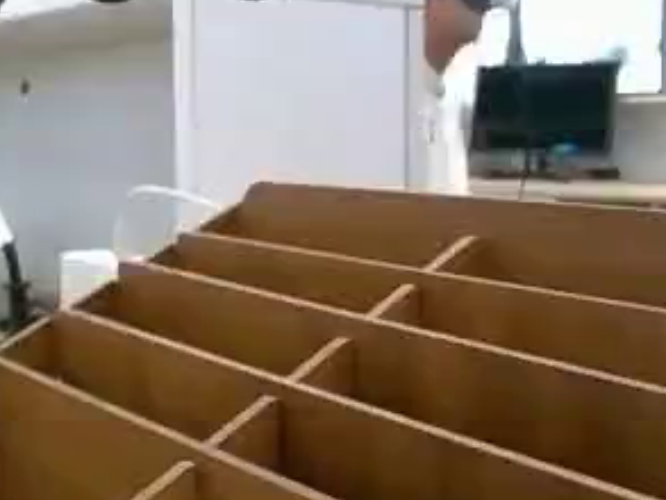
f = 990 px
**Report the depth value at the point at column 10, row 67.
a) 821 millimeters b) 577 millimeters**
a) 821 millimeters

**the point at column 583, row 267 vs the point at column 628, row 437, which is further away
a) the point at column 628, row 437 b) the point at column 583, row 267**
b) the point at column 583, row 267

**distance camera the point at column 596, row 232
a) 146 millimeters b) 250 millimeters**
b) 250 millimeters

**How long would a straight line from the point at column 596, row 232 to the point at column 583, row 267 be?**
9 millimeters.

**Estimate how far the point at column 642, row 464 lies from the point at column 580, row 321 in the physical scene.
a) 75 millimeters b) 22 millimeters c) 41 millimeters d) 12 millimeters**
c) 41 millimeters

**How much distance lies between the point at column 628, row 437 and the point at column 10, row 67, point to point?
a) 1604 millimeters b) 739 millimeters**
b) 739 millimeters

